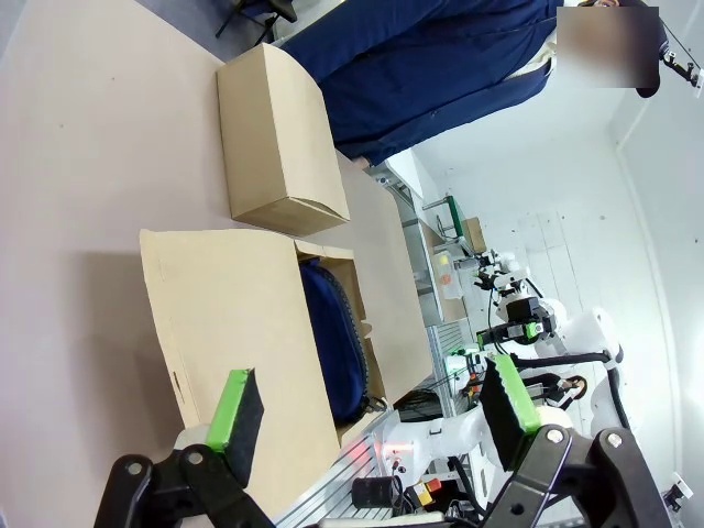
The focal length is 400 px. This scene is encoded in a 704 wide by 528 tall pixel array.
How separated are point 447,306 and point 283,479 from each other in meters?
2.342

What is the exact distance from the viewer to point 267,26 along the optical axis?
2.114 meters

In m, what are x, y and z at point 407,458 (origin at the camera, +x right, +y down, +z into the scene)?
(0.161, 0.545, 1.062)

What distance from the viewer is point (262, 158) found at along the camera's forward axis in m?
0.464

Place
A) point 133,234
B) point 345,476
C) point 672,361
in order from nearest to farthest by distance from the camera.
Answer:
point 133,234 < point 345,476 < point 672,361

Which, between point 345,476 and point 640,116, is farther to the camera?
point 640,116

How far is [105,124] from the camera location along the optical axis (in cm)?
32.1

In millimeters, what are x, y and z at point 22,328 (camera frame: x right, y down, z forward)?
(-239, 42, 216)

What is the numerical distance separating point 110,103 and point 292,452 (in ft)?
1.261

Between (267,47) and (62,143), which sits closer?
(62,143)

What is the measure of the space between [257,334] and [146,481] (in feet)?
0.877

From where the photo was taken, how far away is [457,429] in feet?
3.447

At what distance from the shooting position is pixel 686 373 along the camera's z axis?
8.519 ft

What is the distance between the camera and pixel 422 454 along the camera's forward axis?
3.496 ft

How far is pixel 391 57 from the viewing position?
2.322 ft

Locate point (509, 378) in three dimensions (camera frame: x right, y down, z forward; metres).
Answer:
(0.052, 0.036, 0.121)

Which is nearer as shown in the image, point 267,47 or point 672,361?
point 267,47

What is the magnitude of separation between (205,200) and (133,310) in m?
0.173

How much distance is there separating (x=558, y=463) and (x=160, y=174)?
42.5 cm

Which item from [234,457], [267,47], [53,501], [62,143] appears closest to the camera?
[234,457]

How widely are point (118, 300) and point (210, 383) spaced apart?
11.9 centimetres

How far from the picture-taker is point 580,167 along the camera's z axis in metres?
3.473

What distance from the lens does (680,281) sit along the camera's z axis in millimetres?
2673
